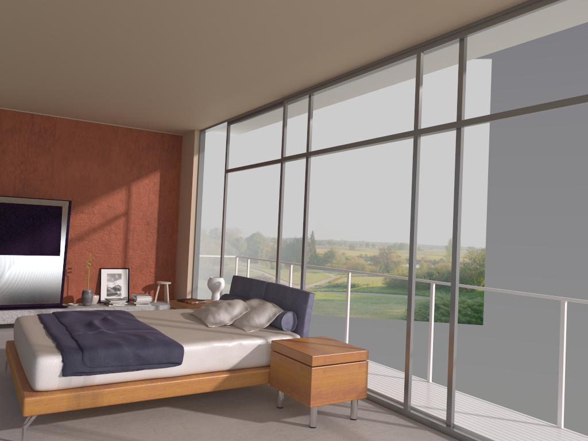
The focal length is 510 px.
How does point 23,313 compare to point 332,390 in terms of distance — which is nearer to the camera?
point 332,390

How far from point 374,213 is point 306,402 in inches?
839

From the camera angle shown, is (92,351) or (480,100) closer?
(92,351)

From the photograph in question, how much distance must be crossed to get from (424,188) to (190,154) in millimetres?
17869

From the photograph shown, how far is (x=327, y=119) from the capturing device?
82.8ft

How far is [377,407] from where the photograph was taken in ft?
14.7

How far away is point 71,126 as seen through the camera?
796 cm

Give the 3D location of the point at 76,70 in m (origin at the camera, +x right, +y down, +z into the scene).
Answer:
(-2.37, -1.62, 5.53)

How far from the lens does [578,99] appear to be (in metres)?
3.18

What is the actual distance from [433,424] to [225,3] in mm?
3592

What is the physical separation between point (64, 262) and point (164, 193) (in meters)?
2.03

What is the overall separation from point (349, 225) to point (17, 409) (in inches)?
846

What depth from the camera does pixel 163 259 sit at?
8739 mm

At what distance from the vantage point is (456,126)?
13.1ft

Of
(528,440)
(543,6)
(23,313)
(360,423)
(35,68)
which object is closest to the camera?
(543,6)

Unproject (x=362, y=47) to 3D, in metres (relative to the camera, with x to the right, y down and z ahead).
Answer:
(0.61, -1.52, 4.50)

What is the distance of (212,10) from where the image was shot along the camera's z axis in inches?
152

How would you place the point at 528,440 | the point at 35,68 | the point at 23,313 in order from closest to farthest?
the point at 528,440
the point at 35,68
the point at 23,313

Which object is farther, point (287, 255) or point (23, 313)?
point (287, 255)

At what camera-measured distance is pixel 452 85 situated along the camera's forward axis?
24.6 metres

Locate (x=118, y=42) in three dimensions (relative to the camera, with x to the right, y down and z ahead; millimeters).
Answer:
(-1592, -1618, 4621)

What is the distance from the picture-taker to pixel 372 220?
81.3 ft

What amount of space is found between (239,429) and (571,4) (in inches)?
152
